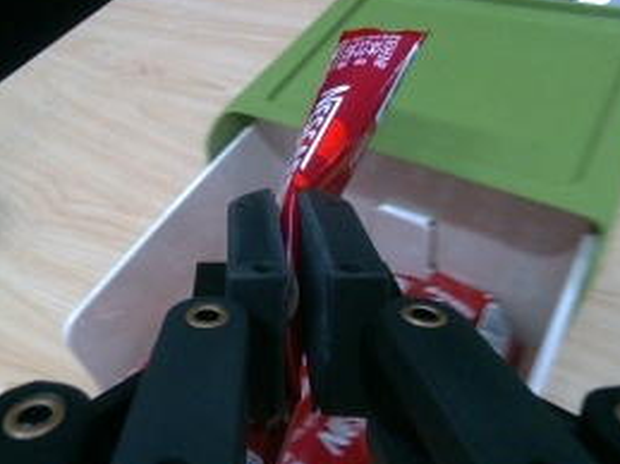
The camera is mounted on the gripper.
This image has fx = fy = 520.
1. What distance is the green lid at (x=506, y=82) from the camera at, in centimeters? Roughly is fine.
Roughly 21 centimeters.
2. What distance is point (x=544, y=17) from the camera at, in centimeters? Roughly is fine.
Roughly 24 centimeters.
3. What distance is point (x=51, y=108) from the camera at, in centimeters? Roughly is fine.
Roughly 44 centimeters.
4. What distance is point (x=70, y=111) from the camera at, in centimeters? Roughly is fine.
Roughly 44 centimeters.
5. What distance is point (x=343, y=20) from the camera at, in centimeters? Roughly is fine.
Roughly 25 centimeters.
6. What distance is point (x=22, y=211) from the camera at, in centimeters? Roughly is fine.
Roughly 37 centimeters.
